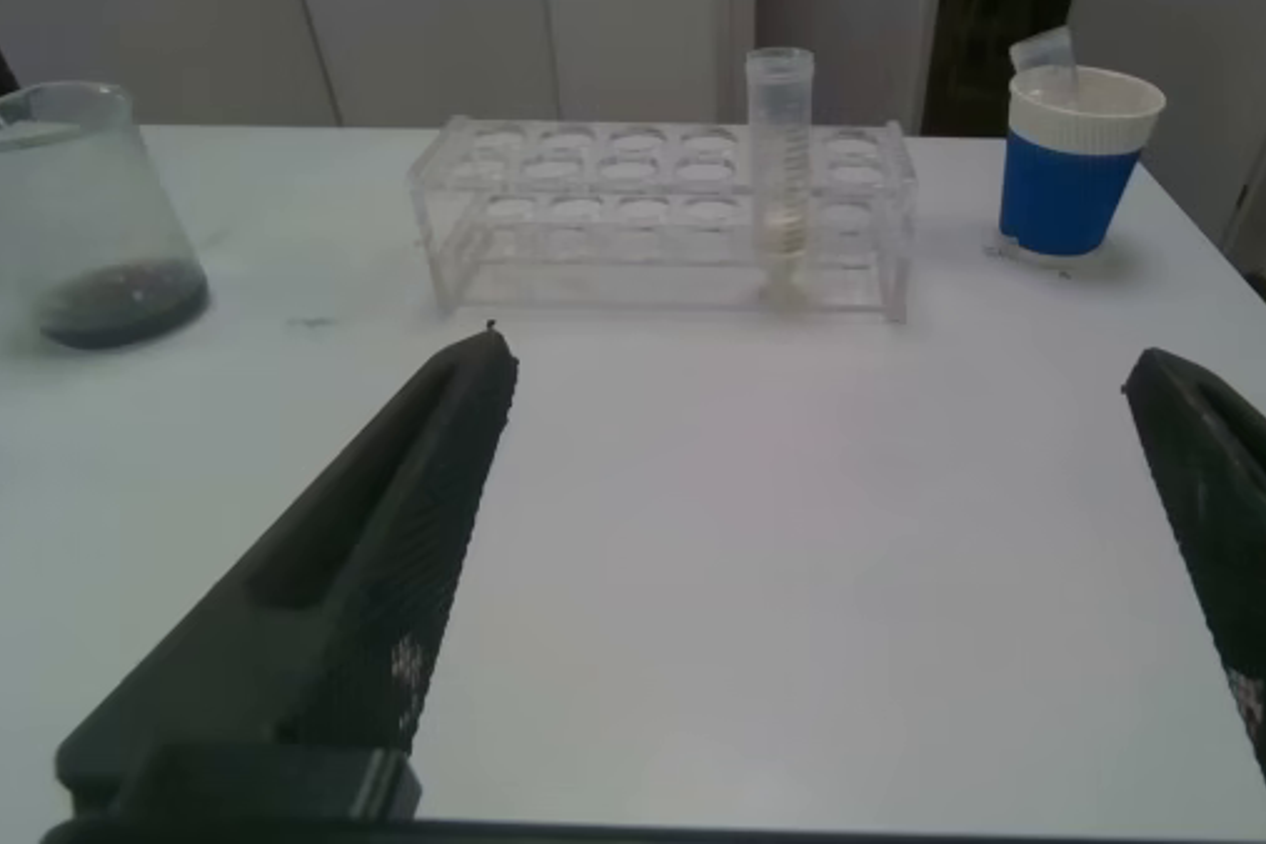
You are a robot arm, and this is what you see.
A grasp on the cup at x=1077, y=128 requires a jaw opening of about 2.5 inches.
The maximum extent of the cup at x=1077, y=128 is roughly 3.9 inches.
